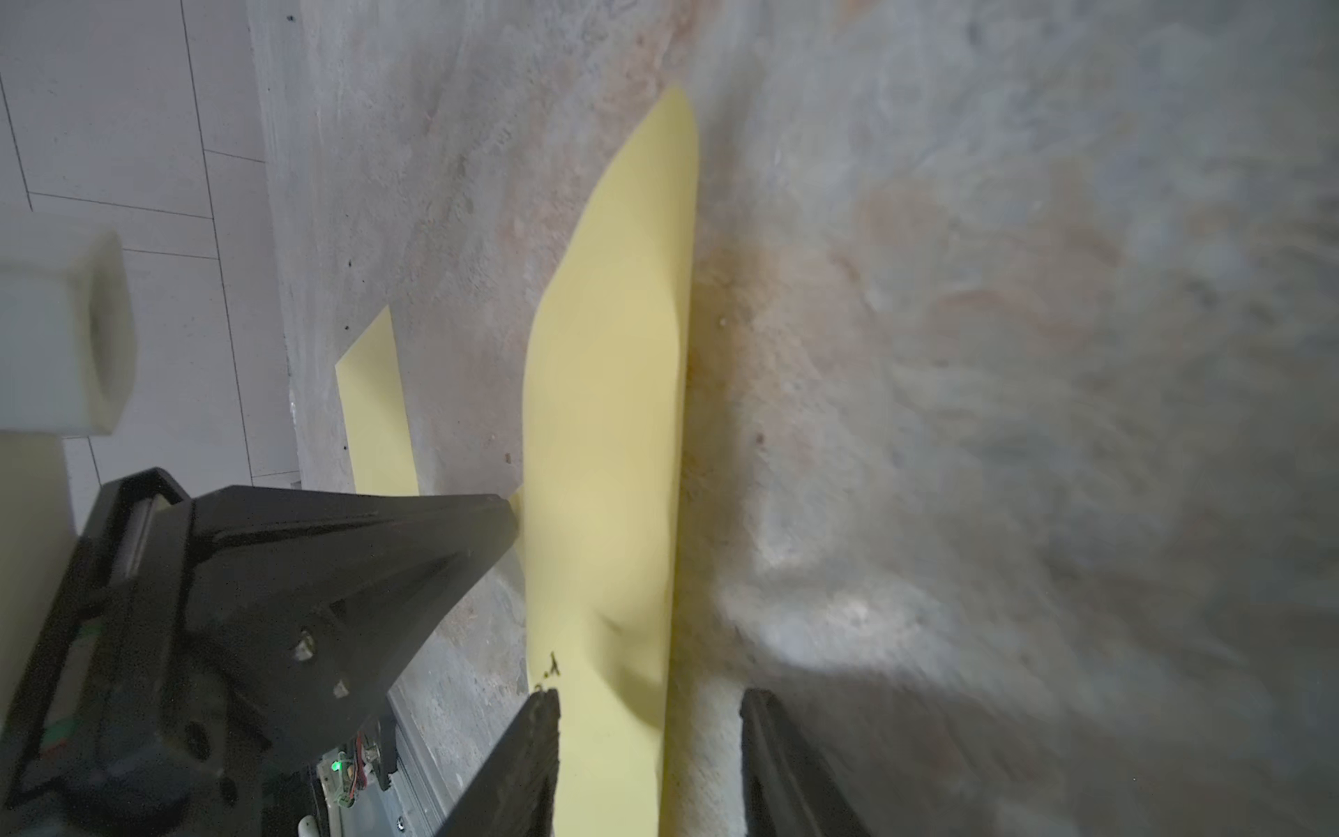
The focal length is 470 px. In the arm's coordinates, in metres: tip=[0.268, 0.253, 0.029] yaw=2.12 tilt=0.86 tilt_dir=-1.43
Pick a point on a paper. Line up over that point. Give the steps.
Paper: at (369, 364)
Where the gripper would land: (710, 672)
Error right in the picture ≈ -0.262 m
Error up in the picture ≈ 0.063 m
Picture right, in the arm's axes = (cos(yaw), sin(yaw)) = (cos(2.12), sin(2.12)) = (-0.522, 0.853)
Picture up, in the arm's axes = (-sin(yaw), cos(yaw)) = (-0.853, -0.522)
Move = error right * picture right + error up * picture up = -0.262 * (-0.522, 0.853) + 0.063 * (-0.853, -0.522) = (0.083, -0.256) m
Target = tip + move = (0.268, 0.253) + (0.083, -0.256) = (0.351, -0.003) m
Length of the move = sqrt(0.083^2 + (-0.256)^2) = 0.269 m
Lined up already (within 0.02 m)? 0.269 >= 0.02, so no
